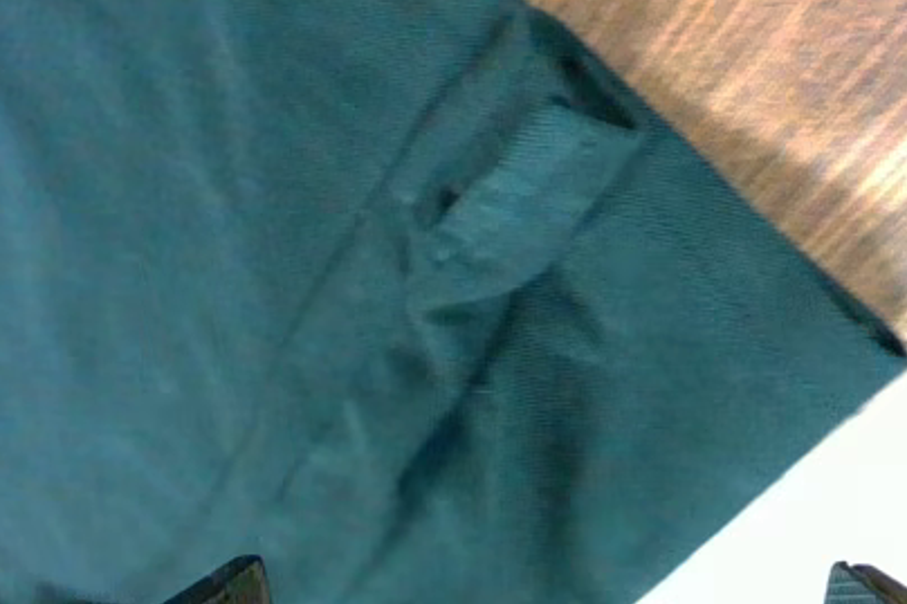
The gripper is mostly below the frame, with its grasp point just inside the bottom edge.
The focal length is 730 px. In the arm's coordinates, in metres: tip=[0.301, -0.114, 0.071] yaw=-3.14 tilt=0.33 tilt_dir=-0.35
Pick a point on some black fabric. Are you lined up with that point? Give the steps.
Black fabric: at (328, 304)
Spot straight below the gripper: (674, 373)
Offset right in the image ≈ -0.093 m
Offset up in the image ≈ 0.007 m
Image right, in the arm's axes = (cos(yaw), sin(yaw)) = (cos(-3.14), sin(-3.14)) = (-1.000, -0.002)
Image up, in the arm's axes = (-sin(yaw), cos(yaw)) = (0.002, -1.000)
Move = offset right · image right + offset up · image up = -0.093 · (-1.000, -0.002) + 0.007 · (0.002, -1.000) = (0.093, -0.007) m
Goal = tip + move = (0.301, -0.114) + (0.093, -0.007) = (0.394, -0.121) m
Length of the move = √(0.093² + (-0.007)²) = 0.093 m
Lined up (within 0.02 m)? 0.093 ≥ 0.02, so no
